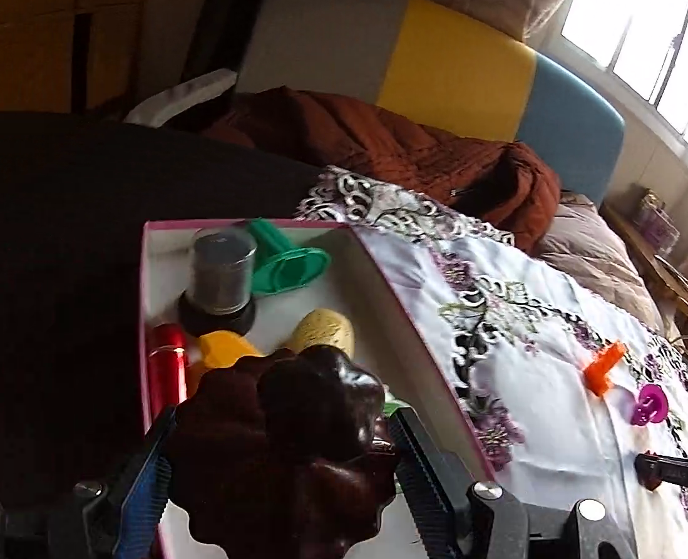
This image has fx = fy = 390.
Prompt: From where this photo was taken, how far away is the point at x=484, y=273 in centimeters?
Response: 44.5 centimeters or so.

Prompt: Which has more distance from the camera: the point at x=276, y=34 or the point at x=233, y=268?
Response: I'd go with the point at x=276, y=34.

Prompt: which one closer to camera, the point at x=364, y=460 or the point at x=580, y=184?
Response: Pretty sure it's the point at x=364, y=460.

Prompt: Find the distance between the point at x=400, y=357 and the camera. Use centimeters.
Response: Looks like 28.9 centimeters.

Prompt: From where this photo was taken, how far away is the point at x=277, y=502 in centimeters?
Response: Looks like 8.2 centimeters.

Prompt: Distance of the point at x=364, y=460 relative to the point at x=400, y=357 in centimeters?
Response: That's roughly 19.8 centimeters.

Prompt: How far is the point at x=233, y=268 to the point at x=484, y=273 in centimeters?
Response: Close to 32.2 centimeters.

